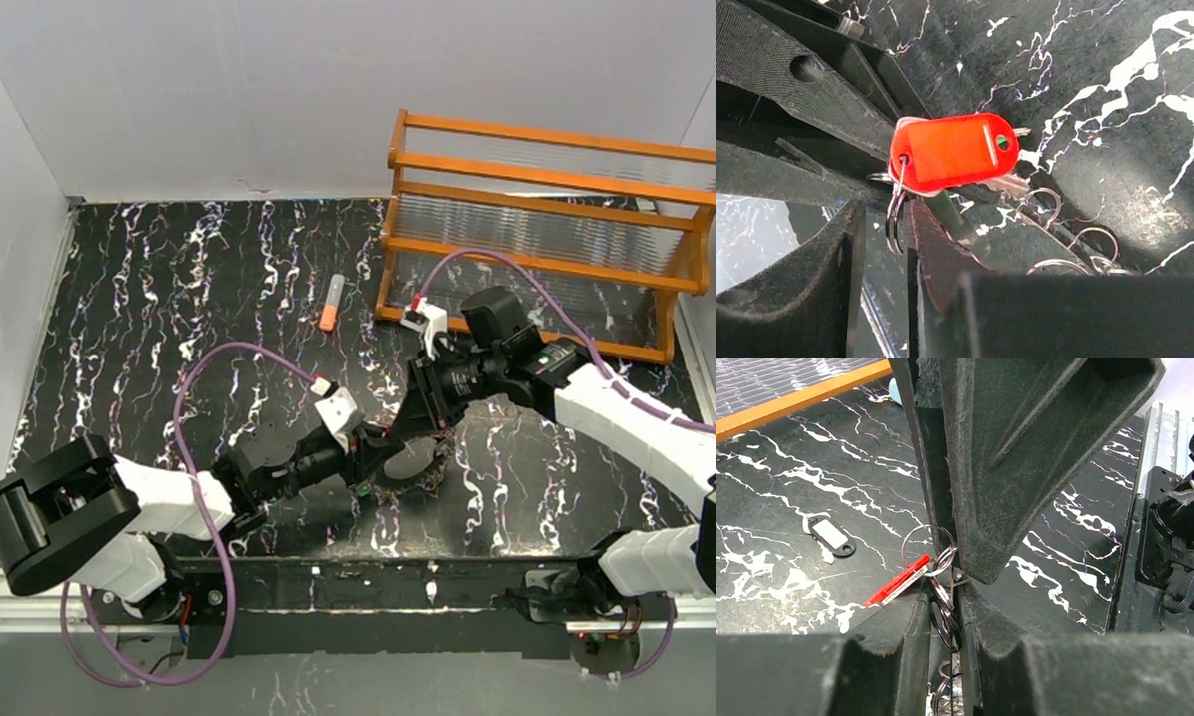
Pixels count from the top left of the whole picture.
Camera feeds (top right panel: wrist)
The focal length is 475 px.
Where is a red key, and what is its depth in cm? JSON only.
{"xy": [954, 151], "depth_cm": 15.4}
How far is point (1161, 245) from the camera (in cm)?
23.3
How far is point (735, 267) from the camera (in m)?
0.512
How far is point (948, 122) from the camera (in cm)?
15.7
